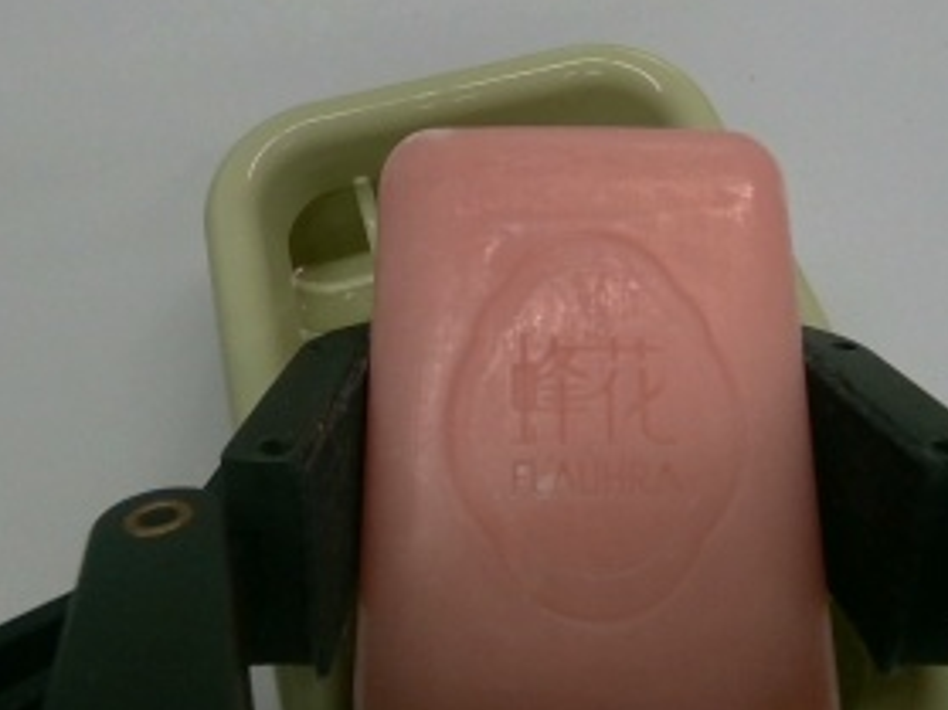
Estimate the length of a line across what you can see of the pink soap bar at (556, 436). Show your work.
Physical size ~ 4.6 cm
Edge pixels: (372, 436), (806, 436)
Size in pixels = 806 - 372 = 434 px
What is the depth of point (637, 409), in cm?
7.4
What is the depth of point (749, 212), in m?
0.081
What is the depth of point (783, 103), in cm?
16.2
